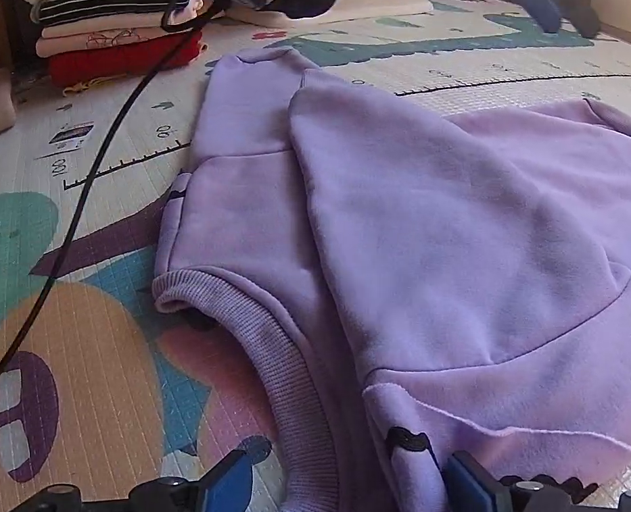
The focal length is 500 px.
**Question:** Who's farther from the camera here, pixel (x=493, y=248) or the ribbed hem at (x=300, y=428)?
**Answer:** pixel (x=493, y=248)

**Question:** Who's farther from the camera here, pixel (x=448, y=279) or pixel (x=297, y=439)?
**Answer:** pixel (x=448, y=279)

**Question:** Who's farther from the camera here, pixel (x=584, y=299) or pixel (x=549, y=436)?
**Answer:** pixel (x=584, y=299)

**Question:** Who's farther from the camera here, pixel (x=471, y=475) or pixel (x=362, y=300)?
**Answer:** pixel (x=362, y=300)

**Question:** From the ribbed hem at (x=300, y=428), how far is pixel (x=549, y=436)?
**Answer:** 9.0 centimetres

